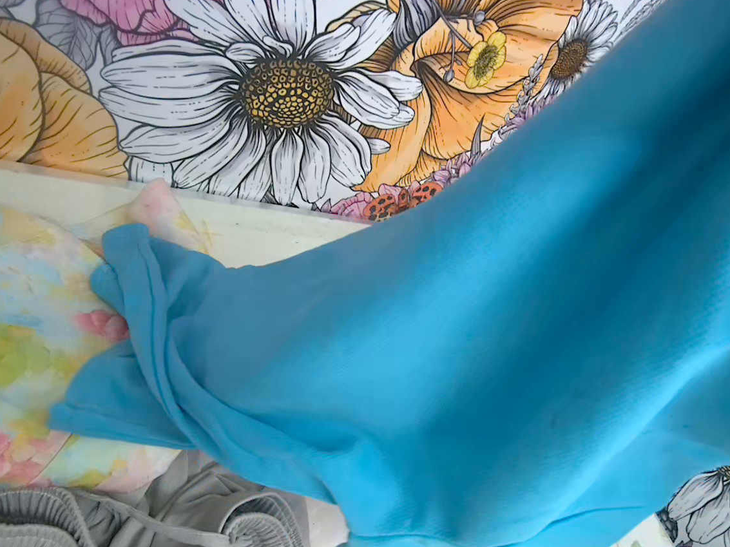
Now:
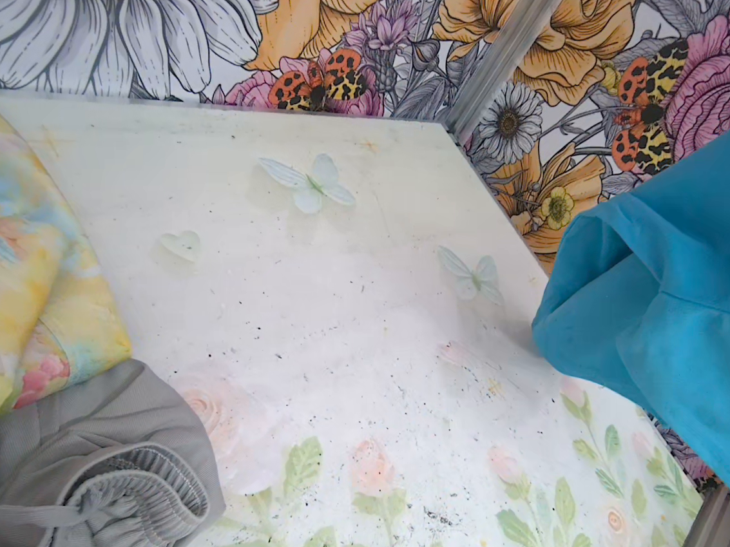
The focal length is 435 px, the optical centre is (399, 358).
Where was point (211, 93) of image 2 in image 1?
[321, 203]
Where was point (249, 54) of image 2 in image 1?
[358, 180]
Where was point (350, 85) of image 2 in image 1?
hidden
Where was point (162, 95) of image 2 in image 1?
[285, 202]
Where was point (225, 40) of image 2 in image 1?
[343, 169]
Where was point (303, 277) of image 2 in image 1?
hidden
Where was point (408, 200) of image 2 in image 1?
hidden
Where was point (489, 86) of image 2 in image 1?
hidden
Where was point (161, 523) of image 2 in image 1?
out of view
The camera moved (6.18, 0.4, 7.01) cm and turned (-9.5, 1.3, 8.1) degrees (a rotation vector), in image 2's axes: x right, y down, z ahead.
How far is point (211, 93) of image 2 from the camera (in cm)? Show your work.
Same point in image 1: (321, 203)
Lens distortion: small, but non-square pixels can throw off triangulation
Depth: about 52.0 cm
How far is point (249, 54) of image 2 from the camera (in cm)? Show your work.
Same point in image 1: (358, 180)
Lens distortion: small, but non-square pixels can throw off triangulation
Depth: about 50.7 cm
